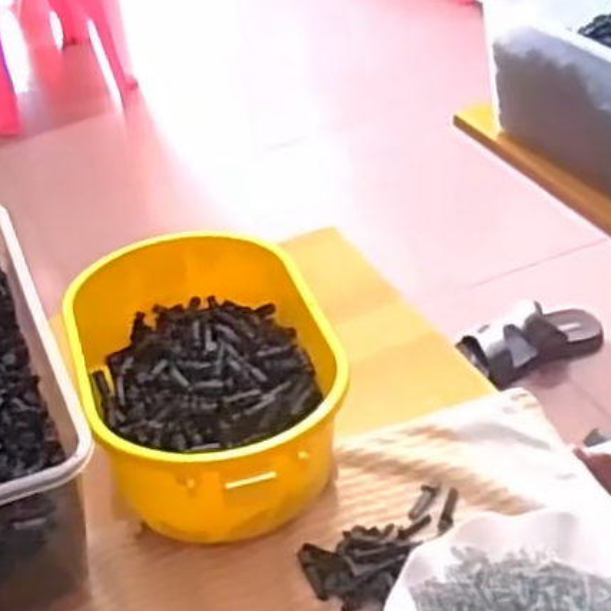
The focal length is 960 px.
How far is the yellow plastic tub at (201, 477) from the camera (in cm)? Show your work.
Endpoints: (203, 232), (203, 544)
Physical size ≈ 21.7 cm
Size in pixels = 544 - 232 = 312 px
Depth = focal length × physical size / size in pixels = 960 × 21.7 / 312 = 66.8 cm
